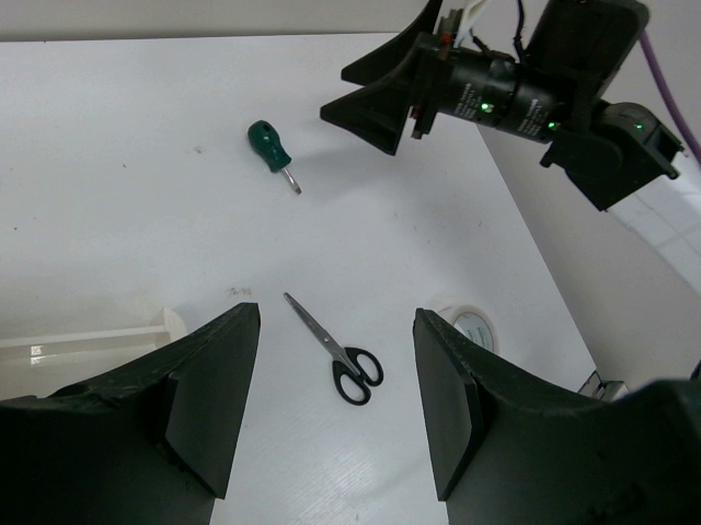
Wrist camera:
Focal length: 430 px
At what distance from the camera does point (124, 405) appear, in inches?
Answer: Around 2.5 inches
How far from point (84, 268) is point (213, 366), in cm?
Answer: Around 35.8 centimetres
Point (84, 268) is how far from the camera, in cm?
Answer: Around 39.0 centimetres
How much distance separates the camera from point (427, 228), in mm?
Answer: Around 649 millimetres
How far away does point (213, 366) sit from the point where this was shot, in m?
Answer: Around 0.102 metres
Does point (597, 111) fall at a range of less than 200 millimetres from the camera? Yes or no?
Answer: No
